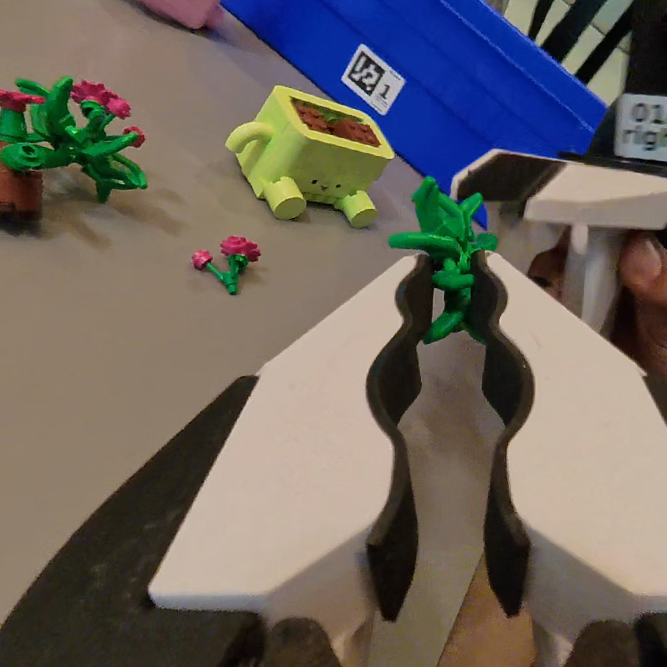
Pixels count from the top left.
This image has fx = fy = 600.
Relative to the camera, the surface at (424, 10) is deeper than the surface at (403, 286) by 0.262 m.
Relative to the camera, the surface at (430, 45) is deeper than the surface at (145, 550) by 0.311 m.
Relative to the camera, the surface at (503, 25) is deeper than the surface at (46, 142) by 0.286 m.
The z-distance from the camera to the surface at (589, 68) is 2.352 m.
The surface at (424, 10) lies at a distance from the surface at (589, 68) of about 2.413 m.
